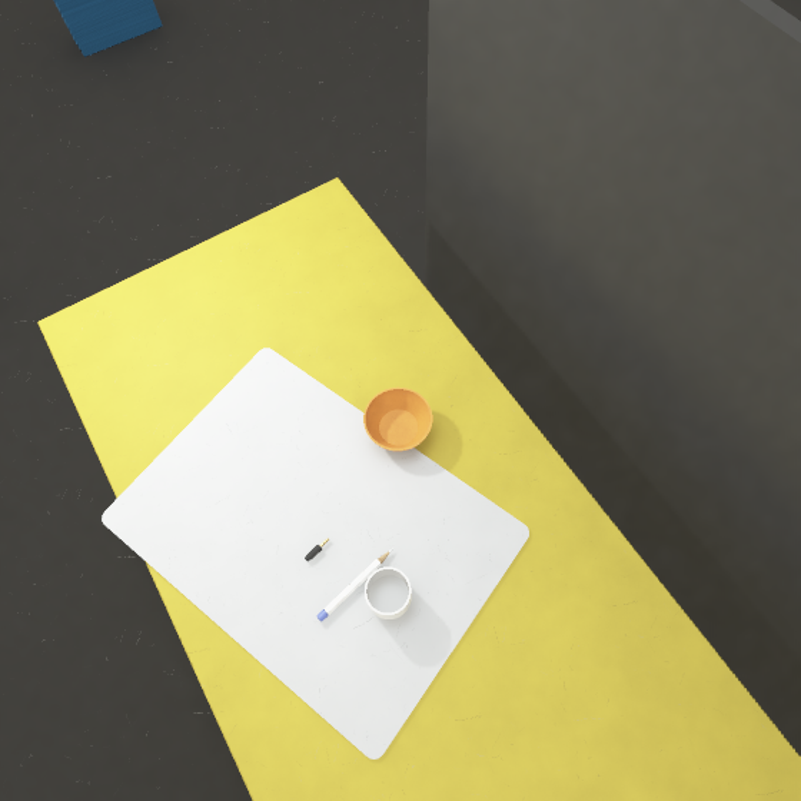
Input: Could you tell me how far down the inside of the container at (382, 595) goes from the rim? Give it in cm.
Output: 4.0 centimetres
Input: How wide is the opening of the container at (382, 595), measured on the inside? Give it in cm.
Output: 4.8 centimetres
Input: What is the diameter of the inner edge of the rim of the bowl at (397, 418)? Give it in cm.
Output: 8.4 centimetres
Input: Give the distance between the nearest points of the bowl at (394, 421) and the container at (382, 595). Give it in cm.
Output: 14.6 centimetres
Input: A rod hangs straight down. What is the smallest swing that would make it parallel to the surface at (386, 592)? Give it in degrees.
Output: 90°
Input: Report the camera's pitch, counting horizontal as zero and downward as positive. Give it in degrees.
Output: 64°
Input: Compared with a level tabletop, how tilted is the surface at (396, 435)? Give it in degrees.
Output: 1°
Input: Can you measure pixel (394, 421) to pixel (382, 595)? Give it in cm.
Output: 22.5 centimetres
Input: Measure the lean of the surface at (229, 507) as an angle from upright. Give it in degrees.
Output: 90°
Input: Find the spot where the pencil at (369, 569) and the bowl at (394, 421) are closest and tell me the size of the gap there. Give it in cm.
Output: 12.0 centimetres
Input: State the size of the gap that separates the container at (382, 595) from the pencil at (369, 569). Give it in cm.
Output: 0.6 centimetres
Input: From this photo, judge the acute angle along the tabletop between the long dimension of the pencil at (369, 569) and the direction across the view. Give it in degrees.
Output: 43°
